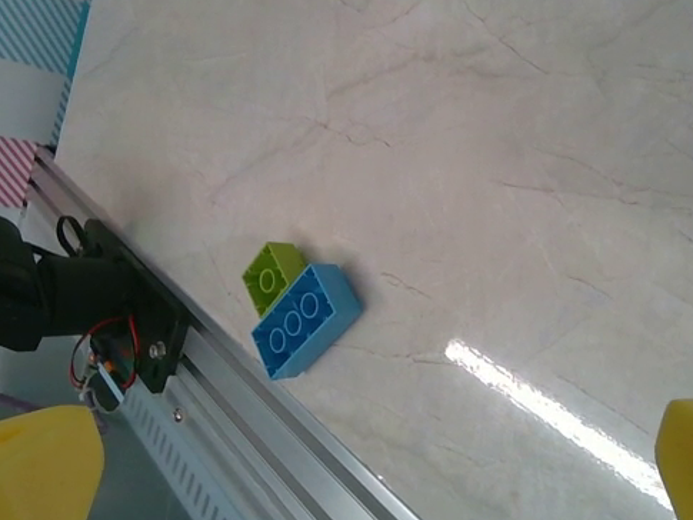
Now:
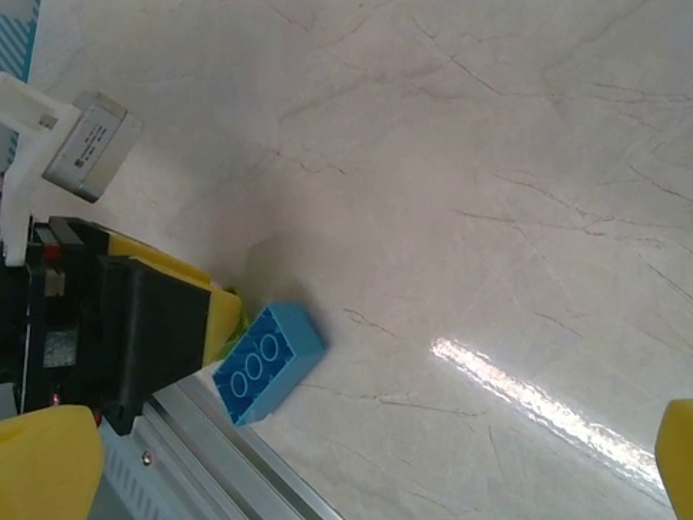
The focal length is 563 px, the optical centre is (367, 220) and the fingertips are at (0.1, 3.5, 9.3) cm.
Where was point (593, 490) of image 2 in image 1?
[616, 442]
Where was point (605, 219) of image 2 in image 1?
[640, 189]
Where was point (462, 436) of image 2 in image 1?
[492, 392]
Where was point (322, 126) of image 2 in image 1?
[370, 101]
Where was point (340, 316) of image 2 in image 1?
[378, 280]
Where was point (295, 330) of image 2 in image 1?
[334, 291]
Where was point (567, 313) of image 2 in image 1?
[600, 276]
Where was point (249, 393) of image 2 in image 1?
[286, 348]
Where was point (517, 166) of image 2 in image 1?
[558, 140]
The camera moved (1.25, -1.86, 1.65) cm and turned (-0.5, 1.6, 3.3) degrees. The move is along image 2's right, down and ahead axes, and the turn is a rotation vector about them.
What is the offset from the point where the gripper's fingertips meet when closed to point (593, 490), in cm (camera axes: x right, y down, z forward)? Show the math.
Same point in image 1: (616, 442)
Lens distortion: small
With the camera's turn undone = (616, 442) rotated by (0.5, -1.6, -3.3) degrees = (609, 420)
Parallax in y = 420 - 490 = -70 px
Pixels from centre = 420 - 220 = 200 px
Depth = (focal length × move down - pixels from centre × move ahead) / parallax = (563 × (-1.86) - 200 × 1.65) / (-70) = (-1047.18 - 330) / (-70) = -1377.18 / (-70) = 19.7 cm
Right of the camera ≈ 8.0 cm
Down from the camera ≈ 9.6 cm
Offset = (right, down, depth) - fingertips = (8.0, 9.6, 19.7) - (0.1, 3.5, 9.3) = (7.9, 6.1, 10.4) cm
If I closed now, would that point be between the fingertips? no
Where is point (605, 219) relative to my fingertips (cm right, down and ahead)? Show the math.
Same point in image 1: (640, 189)
Lens distortion: small
With the camera's turn undone = (640, 189) rotated by (0.5, -1.6, -3.3) degrees = (619, 169)
Parallax in y = 169 - 219 = -50 px
Pixels from centre = 169 - 220 = -51 px
Depth = (focal length × move down - pixels from centre × move ahead) / parallax = (563 × (-1.86) - (-51) × 1.65) / (-50) = (-1047.18 - (-84.15)) / (-50) = -963.03 / (-50) = 19.3 cm
Right of the camera = (x - centre x) × depth / focal length = (605 - 367) × 19.3 / 563 = 8.2 cm
Down from the camera = (y - centre y) × depth / focal length = (219 - 220) × 19.3 / 563 = 0.0 cm
Offset = (right, down, depth) - fingertips = (8.2, 0.0, 19.3) - (0.1, 3.5, 9.3) = (8.1, -3.5, 10.0) cm
If I closed now, would that point be between the fingertips? no
